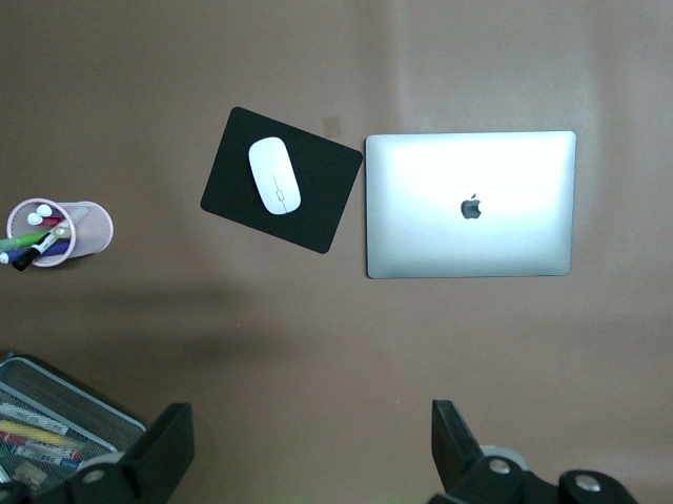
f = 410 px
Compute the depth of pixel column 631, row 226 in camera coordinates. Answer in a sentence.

Its depth is about 601 millimeters.

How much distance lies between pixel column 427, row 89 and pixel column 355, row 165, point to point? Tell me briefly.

149 millimeters

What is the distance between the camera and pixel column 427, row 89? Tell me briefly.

Looks like 586 millimeters.

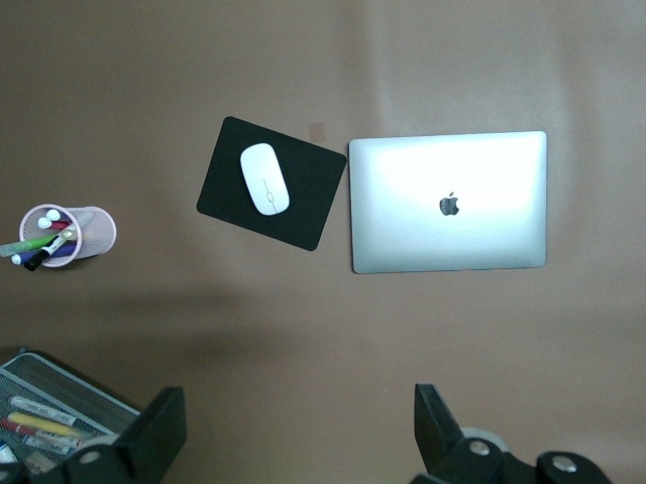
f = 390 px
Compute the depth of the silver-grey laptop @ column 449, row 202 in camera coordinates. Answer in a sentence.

Its depth is about 610 millimeters.

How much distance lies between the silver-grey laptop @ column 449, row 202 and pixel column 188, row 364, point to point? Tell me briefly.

509 millimeters

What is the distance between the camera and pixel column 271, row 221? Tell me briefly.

Looks like 633 millimeters.

